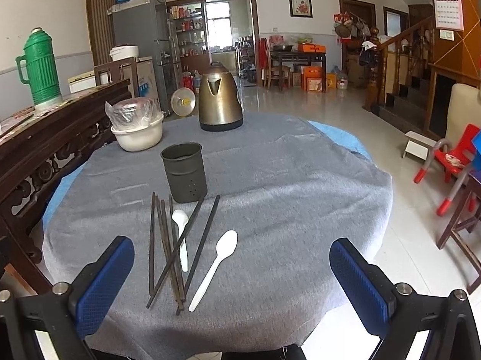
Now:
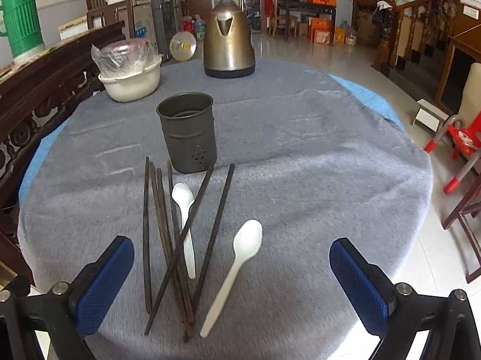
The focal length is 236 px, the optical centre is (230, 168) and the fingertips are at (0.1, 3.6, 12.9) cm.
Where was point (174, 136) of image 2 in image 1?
[173, 174]
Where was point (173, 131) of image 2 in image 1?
[172, 170]
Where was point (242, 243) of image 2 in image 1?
[223, 247]
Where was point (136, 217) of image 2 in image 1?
[145, 234]
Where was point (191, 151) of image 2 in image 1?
[187, 185]
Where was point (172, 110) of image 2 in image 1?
[172, 156]
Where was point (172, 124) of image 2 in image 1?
[171, 164]
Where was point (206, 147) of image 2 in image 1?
[197, 182]
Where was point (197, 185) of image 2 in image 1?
[191, 210]
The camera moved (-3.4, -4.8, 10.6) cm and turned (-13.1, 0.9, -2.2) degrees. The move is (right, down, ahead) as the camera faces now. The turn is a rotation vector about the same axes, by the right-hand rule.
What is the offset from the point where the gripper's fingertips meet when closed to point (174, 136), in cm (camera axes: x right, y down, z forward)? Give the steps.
In image 1: (173, 174)
Lens distortion: small
With the camera's turn undone = (173, 174) rotated by (13.1, -0.9, 2.2) degrees = (169, 117)
Disparity in y = 117 − 136 = -19 px
Pixels from centre = 117 − 168 = -51 px
Depth = (focal length × move down − pixels from centre × move ahead) ÷ disparity = (236 × (-4.8) − (-51) × 10.6) ÷ (-19) = (-1132.8 − (-540.6)) ÷ (-19) = -592.2 ÷ (-19) = 31.2 cm
Right of the camera ≈ -7.5 cm
Down from the camera ≈ -4.3 cm
Offset = (right, down, depth) − fingertips = (-7.5, -4.3, 31.2) − (0.1, 3.6, 12.9) = (-7.6, -7.9, 18.3) cm
Between the fingers? no
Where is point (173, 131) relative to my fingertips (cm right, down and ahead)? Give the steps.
In image 1: (172, 170)
Lens distortion: small
With the camera's turn undone = (172, 170) rotated by (13.1, -0.9, 2.2) degrees = (168, 113)
Disparity in y = 113 − 131 = -18 px
Pixels from centre = 113 − 168 = -55 px
Depth = (focal length × move down − pixels from centre × move ahead) ÷ disparity = (236 × (-4.8) − (-55) × 10.6) ÷ (-18) = (-1132.8 − (-583)) ÷ (-18) = -549.8 ÷ (-18) = 30.5 cm
Right of the camera ≈ -7.6 cm
Down from the camera ≈ -4.9 cm
Offset = (right, down, depth) − fingertips = (-7.6, -4.9, 30.5) − (0.1, 3.6, 12.9) = (-7.7, -8.5, 17.6) cm
Between the fingers? no
